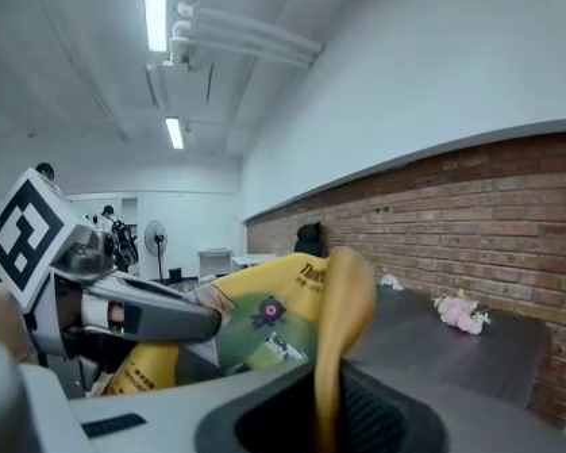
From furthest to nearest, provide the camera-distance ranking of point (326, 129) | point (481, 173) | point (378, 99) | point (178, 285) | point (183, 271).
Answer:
1. point (183, 271)
2. point (178, 285)
3. point (326, 129)
4. point (378, 99)
5. point (481, 173)

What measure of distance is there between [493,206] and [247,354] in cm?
92.9

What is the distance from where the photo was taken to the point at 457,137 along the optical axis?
1.881 feet

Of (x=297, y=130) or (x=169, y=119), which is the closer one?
(x=297, y=130)

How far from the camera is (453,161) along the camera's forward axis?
698 millimetres

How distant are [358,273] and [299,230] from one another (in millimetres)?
1728

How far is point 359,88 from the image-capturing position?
44.48 inches

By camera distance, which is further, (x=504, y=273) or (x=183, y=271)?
(x=183, y=271)

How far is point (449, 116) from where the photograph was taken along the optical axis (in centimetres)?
60.3

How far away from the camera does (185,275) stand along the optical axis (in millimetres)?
4441

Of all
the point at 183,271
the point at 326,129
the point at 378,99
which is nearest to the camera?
the point at 378,99

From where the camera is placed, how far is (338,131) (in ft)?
4.371

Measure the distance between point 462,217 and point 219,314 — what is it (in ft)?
3.088

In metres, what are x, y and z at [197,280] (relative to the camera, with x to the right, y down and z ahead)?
(-1.931, 1.149, 4.438)

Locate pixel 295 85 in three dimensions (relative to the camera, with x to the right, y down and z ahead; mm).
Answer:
(72, -1598, 2146)

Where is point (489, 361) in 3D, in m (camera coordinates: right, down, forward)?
(0.440, 0.289, 0.234)

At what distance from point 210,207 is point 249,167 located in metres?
1.384

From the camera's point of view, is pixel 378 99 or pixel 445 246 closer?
pixel 445 246

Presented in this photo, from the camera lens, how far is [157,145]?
4.517 metres

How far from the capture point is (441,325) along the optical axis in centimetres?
45.3

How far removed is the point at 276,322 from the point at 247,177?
13.873 ft

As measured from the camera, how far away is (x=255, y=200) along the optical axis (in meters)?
3.449

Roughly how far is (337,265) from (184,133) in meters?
4.346
